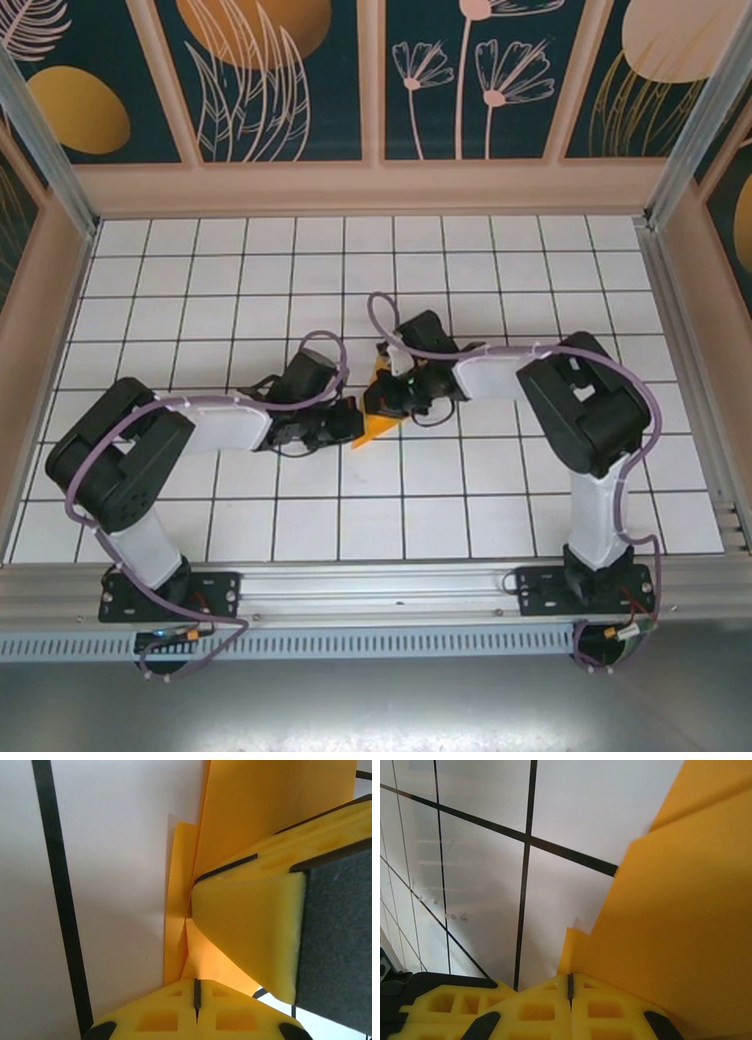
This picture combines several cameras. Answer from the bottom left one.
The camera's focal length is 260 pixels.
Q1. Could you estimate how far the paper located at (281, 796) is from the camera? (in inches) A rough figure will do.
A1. 4 in

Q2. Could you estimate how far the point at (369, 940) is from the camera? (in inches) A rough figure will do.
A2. 2 in

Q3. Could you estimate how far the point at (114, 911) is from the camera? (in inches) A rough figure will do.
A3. 3 in

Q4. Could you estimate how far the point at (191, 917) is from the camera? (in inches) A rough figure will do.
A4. 4 in

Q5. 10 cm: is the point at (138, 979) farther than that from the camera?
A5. no

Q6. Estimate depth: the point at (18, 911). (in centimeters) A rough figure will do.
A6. 6 cm

